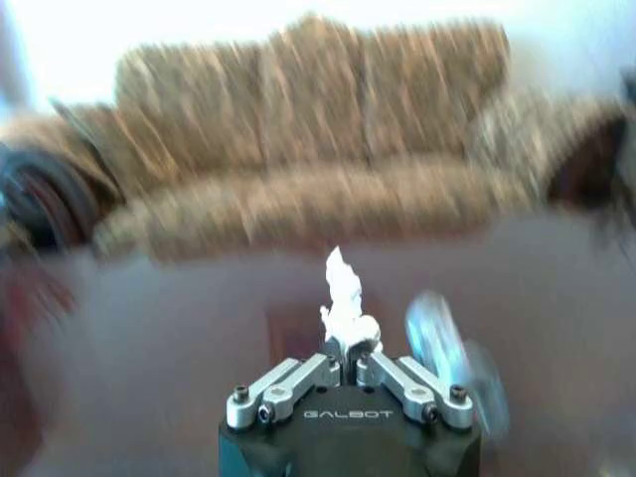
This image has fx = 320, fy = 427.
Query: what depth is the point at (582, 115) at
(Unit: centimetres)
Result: 112.1
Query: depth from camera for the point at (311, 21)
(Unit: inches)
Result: 66.2
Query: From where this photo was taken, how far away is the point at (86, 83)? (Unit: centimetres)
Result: 188.5
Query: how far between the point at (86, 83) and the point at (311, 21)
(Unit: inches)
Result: 53.2
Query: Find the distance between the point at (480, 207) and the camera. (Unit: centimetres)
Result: 116.2
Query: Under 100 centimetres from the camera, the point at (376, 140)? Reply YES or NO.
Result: NO.
